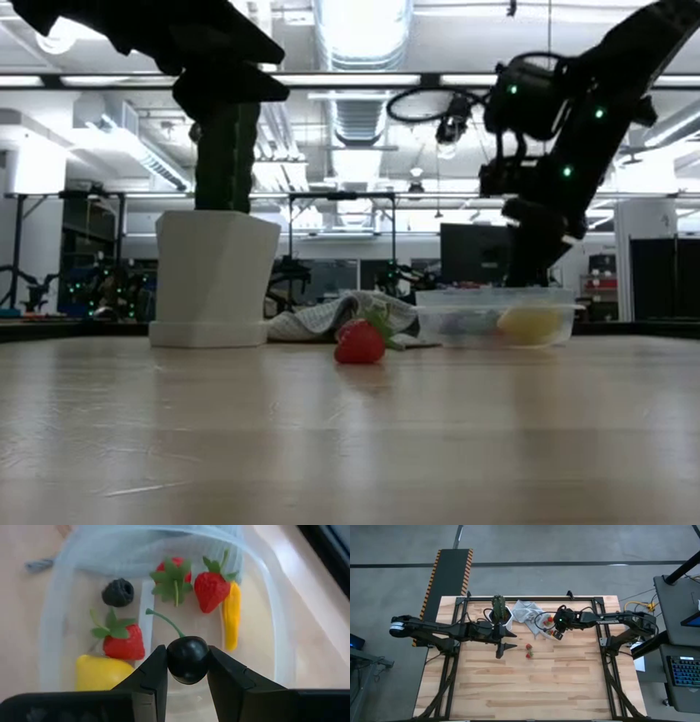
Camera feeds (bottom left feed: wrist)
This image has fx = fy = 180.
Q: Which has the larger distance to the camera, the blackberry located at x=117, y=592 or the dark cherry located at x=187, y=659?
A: The blackberry
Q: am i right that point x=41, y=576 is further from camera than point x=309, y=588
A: No
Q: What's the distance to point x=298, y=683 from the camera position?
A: 17.5 cm
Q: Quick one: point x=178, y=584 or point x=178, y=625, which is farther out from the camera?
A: Point x=178, y=625
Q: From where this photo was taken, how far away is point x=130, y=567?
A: 16.6 cm
